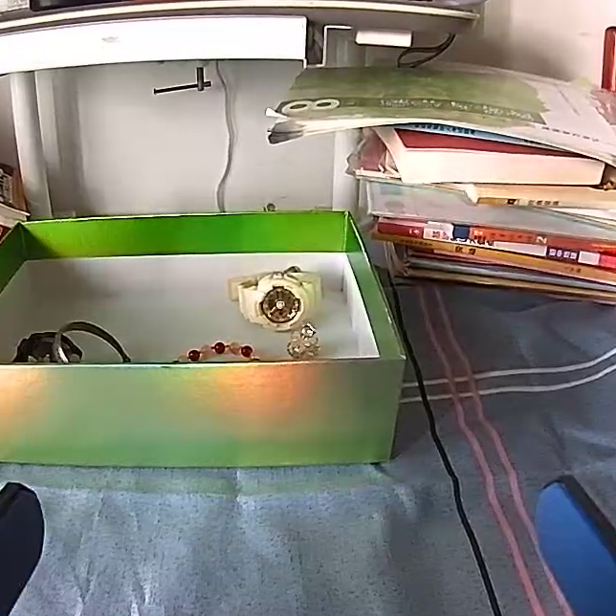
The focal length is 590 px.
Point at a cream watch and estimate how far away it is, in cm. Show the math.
Pixel: (273, 300)
Edges: (240, 308), (320, 293)
Size in pixels = √((320 - 240)² + (308 - 293)²) = 81 px
True size ≈ 6.0 cm
Distance from the camera = focal length × true size / size in pixels = 590 × 6.0 / 81 = 43.7 cm
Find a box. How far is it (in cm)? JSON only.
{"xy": [150, 278], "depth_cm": 47.3}
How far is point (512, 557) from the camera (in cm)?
26.5
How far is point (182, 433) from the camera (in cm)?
30.6
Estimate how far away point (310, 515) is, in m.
0.295
